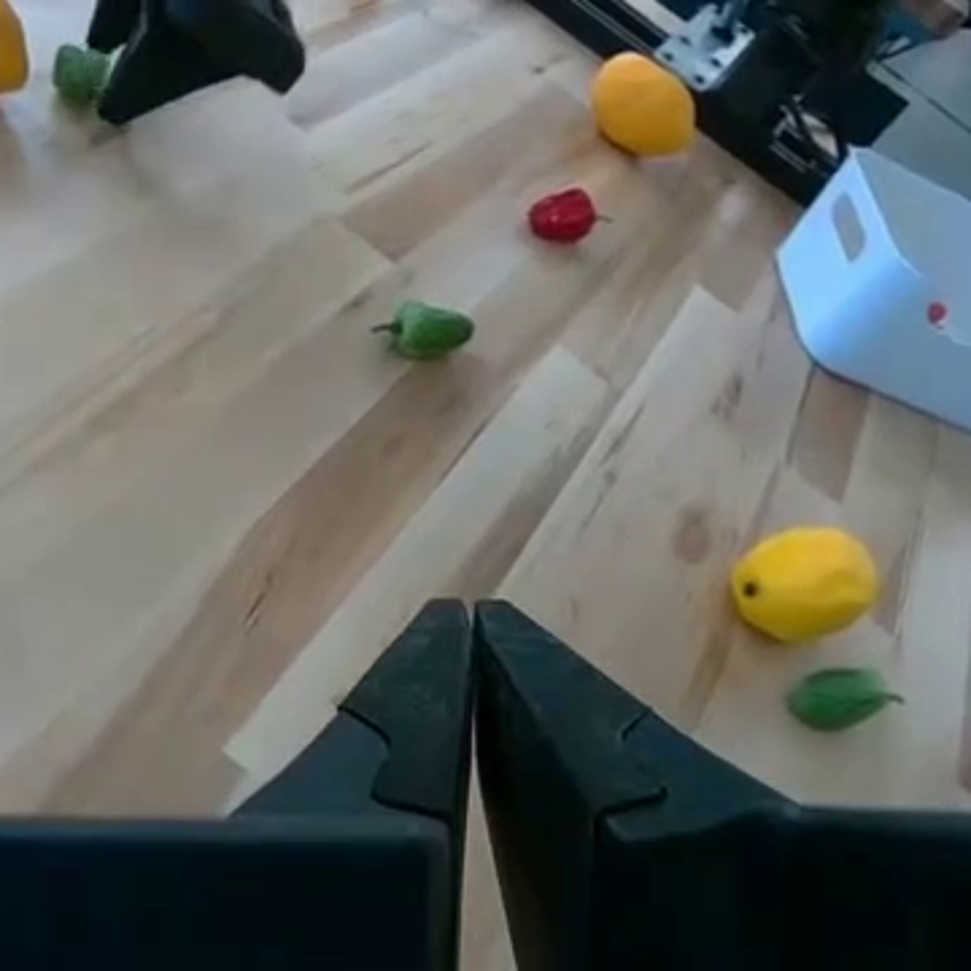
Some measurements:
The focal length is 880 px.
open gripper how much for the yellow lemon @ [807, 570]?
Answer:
59 millimeters.
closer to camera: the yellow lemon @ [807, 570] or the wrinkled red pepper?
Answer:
The yellow lemon.
